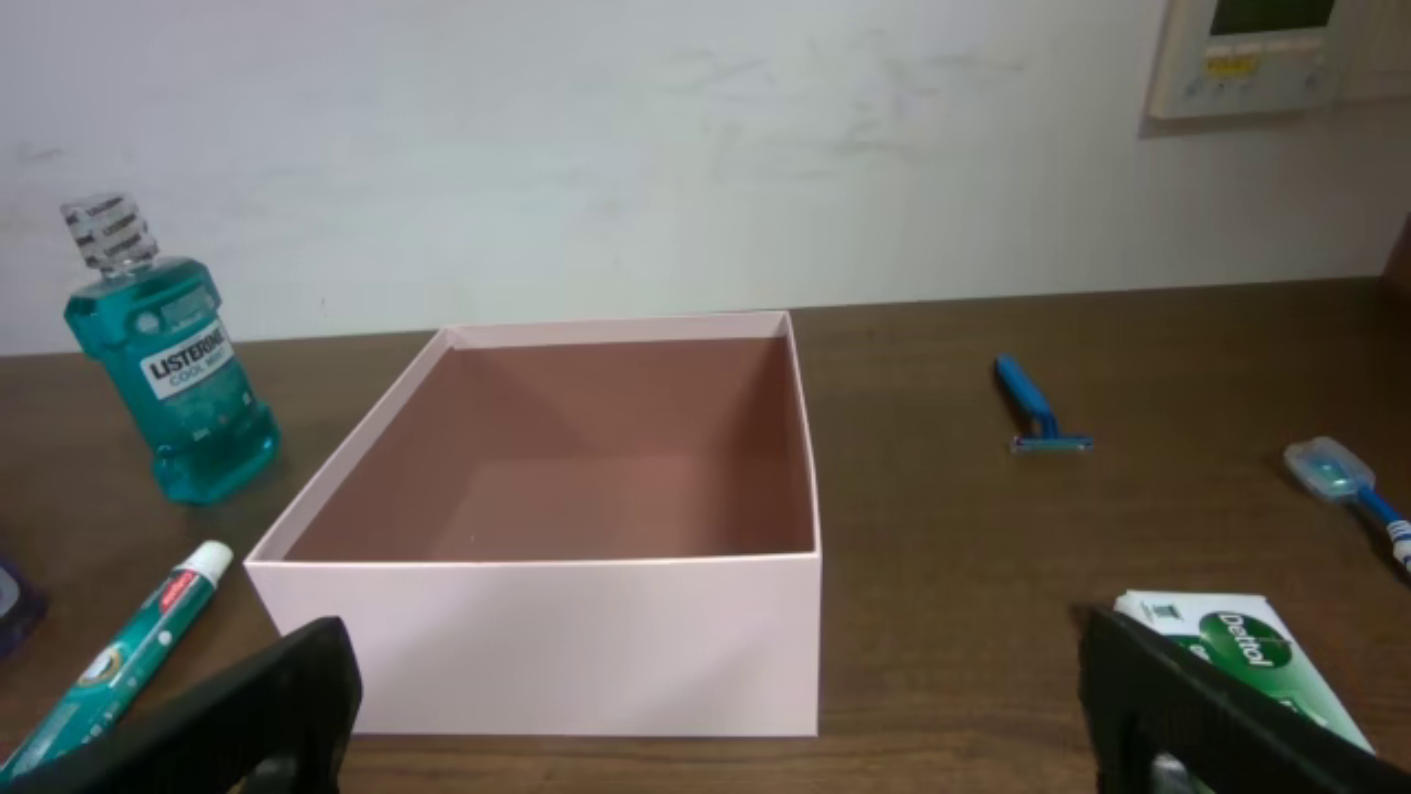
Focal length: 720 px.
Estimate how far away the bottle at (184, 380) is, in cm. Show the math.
Actual size ≈ 17.8 cm
Opposite edges: (83, 199), (242, 484)
Size in the image = √((242 - 83)² + (484 - 199)²) = 326 px
Distance = focal length · actual size / size in the image = 720 · 17.8 / 326 = 39.3 cm
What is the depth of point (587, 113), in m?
0.550
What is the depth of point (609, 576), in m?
0.226
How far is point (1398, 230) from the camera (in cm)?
58.4
